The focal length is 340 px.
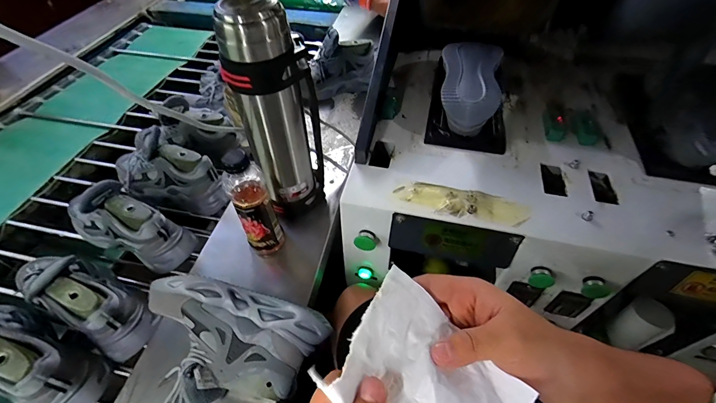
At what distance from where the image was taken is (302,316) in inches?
19.57

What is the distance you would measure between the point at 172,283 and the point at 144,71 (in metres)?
1.005

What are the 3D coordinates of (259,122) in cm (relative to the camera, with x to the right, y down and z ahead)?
(-16.4, -13.1, 57.2)

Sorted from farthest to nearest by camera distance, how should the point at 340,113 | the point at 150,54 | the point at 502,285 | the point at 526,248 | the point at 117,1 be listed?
the point at 117,1 → the point at 150,54 → the point at 340,113 → the point at 502,285 → the point at 526,248

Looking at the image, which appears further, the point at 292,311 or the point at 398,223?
the point at 398,223

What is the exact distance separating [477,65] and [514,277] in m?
0.392

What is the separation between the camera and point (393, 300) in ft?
0.787

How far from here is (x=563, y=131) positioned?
674mm

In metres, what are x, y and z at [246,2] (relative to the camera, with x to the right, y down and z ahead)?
(-0.148, -0.265, 0.458)

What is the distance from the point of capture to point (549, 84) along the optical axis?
0.813 metres

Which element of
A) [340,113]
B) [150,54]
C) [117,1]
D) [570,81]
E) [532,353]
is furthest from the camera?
[117,1]

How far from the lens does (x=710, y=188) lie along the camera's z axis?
0.600 m

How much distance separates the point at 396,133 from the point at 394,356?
51.6 centimetres

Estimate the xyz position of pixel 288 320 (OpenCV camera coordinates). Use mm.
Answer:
(-99, 170, 494)

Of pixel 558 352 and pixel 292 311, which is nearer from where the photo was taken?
pixel 558 352

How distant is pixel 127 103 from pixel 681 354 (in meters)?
1.529

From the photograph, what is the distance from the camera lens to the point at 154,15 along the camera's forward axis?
1472mm

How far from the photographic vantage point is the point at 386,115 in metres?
0.706

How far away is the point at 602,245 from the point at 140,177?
35.04 inches

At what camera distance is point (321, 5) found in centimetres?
156.1

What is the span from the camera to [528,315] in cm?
25.2

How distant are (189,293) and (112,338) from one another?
0.168m

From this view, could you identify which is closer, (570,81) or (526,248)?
(526,248)
